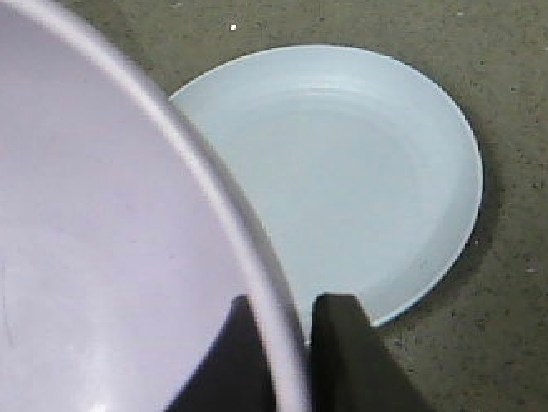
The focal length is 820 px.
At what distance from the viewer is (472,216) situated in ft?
1.437

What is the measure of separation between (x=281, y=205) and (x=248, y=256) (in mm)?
389

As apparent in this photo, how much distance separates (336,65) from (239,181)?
0.336 ft

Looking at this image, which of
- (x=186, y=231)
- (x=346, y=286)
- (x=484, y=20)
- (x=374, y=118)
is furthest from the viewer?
(x=484, y=20)

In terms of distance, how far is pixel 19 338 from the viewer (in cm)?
15.9

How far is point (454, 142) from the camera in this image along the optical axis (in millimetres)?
481

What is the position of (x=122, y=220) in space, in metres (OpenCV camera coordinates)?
(-0.027, 0.002, 0.148)

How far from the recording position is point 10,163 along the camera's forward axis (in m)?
0.151

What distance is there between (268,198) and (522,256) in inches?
5.92

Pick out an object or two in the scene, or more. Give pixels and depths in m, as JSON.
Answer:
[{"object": "plate", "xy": [341, 173], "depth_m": 0.499}]

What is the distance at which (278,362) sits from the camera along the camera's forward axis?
9.7 centimetres

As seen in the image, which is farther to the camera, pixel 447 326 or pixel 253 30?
pixel 253 30

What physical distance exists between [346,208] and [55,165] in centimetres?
34.6

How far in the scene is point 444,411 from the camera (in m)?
0.411

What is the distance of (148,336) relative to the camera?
15.0cm

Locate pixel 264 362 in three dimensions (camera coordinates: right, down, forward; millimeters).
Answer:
(-1, 18, 97)

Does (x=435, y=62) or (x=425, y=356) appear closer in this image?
(x=425, y=356)

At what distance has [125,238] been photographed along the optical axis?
0.490ft
